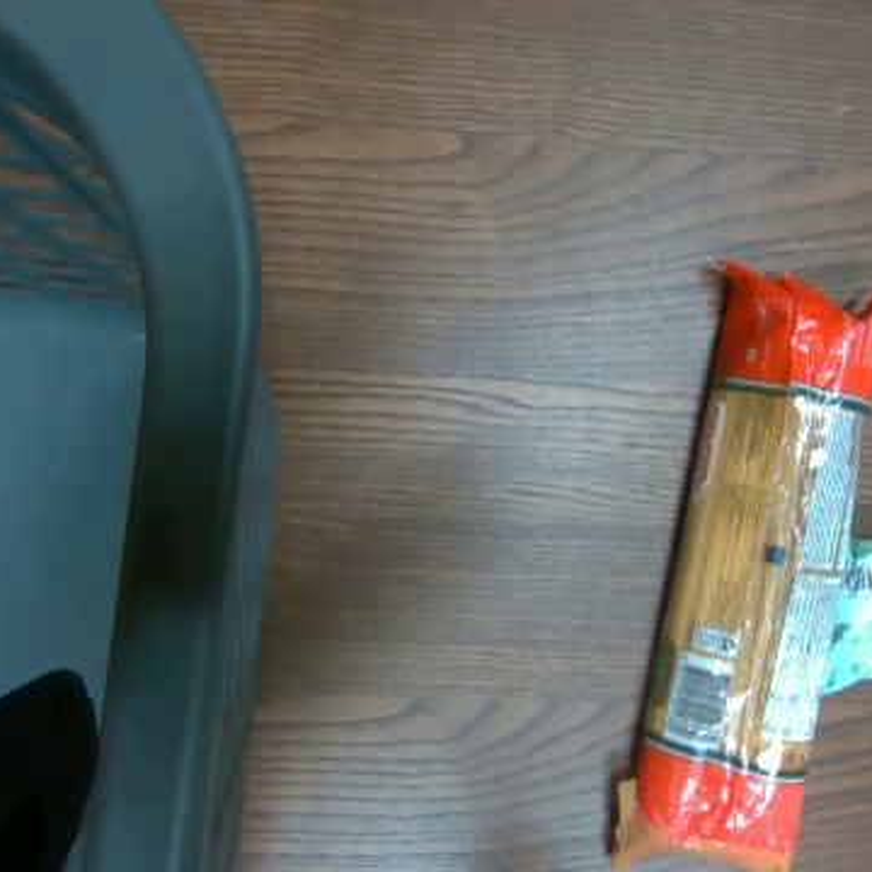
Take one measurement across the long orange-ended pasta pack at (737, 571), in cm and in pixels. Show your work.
Actual span ≈ 7.6 cm
Edges: (680, 561), (840, 590)
Span in pixels = √((840 − 680)² + (590 − 561)²) = 163 px
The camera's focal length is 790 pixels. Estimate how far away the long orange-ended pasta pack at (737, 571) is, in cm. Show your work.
Distance = focal length × actual span ÷ span in pixels = 790 × 7.6 ÷ 163 = 36.8 cm
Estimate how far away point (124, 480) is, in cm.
36.9
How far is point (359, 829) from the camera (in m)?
0.397
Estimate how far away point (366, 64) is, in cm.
39.1
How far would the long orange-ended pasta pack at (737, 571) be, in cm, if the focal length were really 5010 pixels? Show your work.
Distance = focal length × actual span ÷ span in pixels = 5010 × 7.6 ÷ 163 = 233.6 cm
